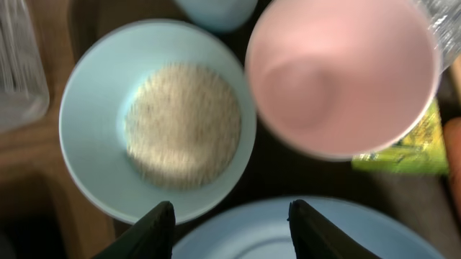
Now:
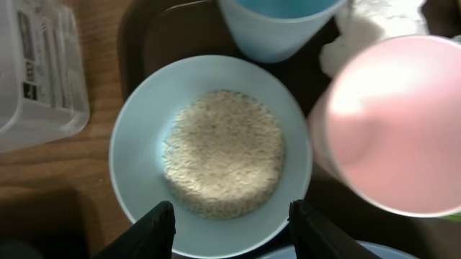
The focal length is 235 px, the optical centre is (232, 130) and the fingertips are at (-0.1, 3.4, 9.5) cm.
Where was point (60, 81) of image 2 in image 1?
[8, 64]
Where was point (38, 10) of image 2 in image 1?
out of view
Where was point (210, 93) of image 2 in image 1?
[165, 66]
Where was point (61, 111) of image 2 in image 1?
[15, 96]
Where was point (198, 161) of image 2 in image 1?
[157, 135]
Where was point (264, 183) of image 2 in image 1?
[221, 152]
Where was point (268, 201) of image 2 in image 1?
[227, 169]
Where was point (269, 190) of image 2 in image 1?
[227, 158]
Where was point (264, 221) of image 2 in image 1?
[219, 187]
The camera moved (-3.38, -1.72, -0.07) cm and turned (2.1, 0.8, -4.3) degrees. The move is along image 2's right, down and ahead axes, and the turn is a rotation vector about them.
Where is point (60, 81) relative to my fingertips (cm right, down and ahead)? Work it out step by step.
In image 1: (8, 64)
Lens distortion: small
With the camera's turn undone = (8, 64) rotated by (-2.1, -0.8, 4.3) degrees = (9, 56)
Disparity in x = 9 - 60 = -51 px
Pixels from centre = 9 - 232 = -223 px
Depth = (focal length * move right - pixels from centre * move ahead) / disparity = (235 * (-3.38) - (-223) * (-0.07)) / (-51) = (-794.3 - 15.61) / (-51) = -809.91 / (-51) = 15.9 cm
Right of the camera ~ -11.8 cm
Down from the camera ~ -3.3 cm
From the fingertips = (right, down, depth) - fingertips = (-11.8, -3.3, 15.9) - (-0.1, 3.4, 9.5) = (-11.7, -6.7, 6.4) cm
Between the fingers? no
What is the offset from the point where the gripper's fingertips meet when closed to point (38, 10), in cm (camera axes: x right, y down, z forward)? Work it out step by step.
In image 1: out of view, so can't triangulate
Depth ~ 15.4 cm
Right of the camera ~ -12.9 cm
Down from the camera ~ -8.0 cm
From the fingertips = (right, down, depth) - fingertips = (-12.9, -8.0, 15.4) - (-0.1, 3.4, 9.5) = (-12.8, -11.4, 5.9) cm
Between the fingers? no
